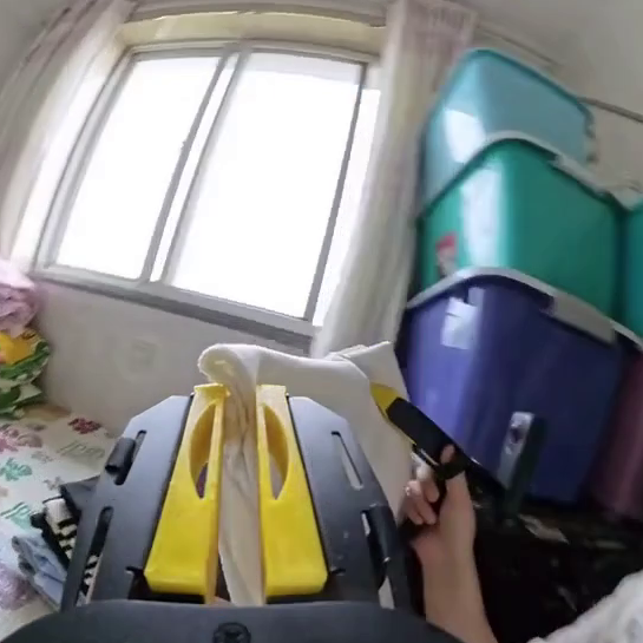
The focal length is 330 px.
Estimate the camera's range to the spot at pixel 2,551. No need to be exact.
It's roughly 0.44 meters from the lens.

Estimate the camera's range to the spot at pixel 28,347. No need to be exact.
It's roughly 1.36 meters from the lens.

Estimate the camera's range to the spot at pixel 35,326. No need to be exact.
It's roughly 1.51 meters from the lens.

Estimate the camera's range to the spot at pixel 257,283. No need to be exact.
It's roughly 1.92 meters from the lens.

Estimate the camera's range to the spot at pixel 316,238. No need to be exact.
It's roughly 1.94 meters from the lens.

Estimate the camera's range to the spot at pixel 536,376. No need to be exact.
It's roughly 0.66 meters from the lens.

